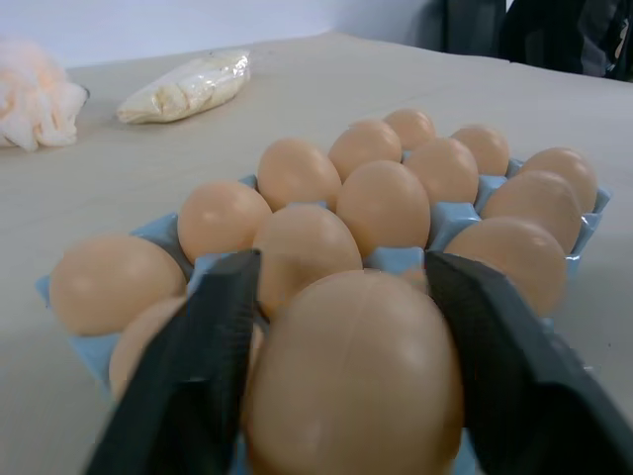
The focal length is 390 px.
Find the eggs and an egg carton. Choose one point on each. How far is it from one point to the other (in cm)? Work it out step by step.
Eggs: pixel (357, 376), depth ≈ 6.7 cm
Egg carton: pixel (450, 221), depth ≈ 16.5 cm
Offset in the image plane ≈ 5.9 cm
Depth offset = 16.5 − 6.7 = 9.8 cm
Total distance = √(offset in the image plane² + depth offset²) = √(5.9² + 9.8²) = 11.4 cm
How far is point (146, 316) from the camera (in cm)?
11.5
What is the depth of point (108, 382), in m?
0.114
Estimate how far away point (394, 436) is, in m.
0.064
